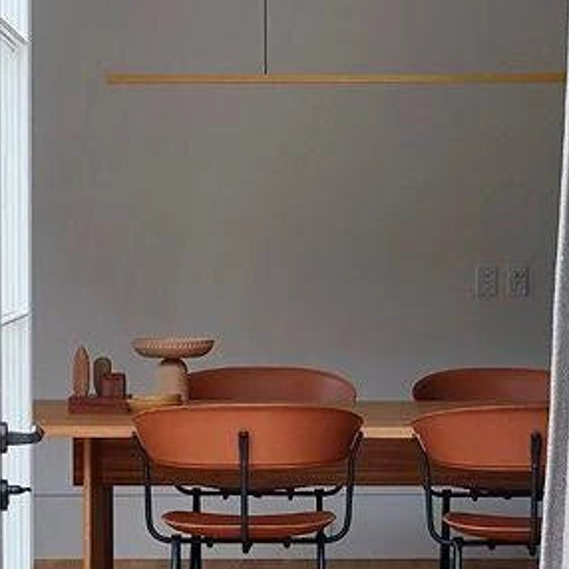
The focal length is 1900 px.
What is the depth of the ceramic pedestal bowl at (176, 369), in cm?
560.9
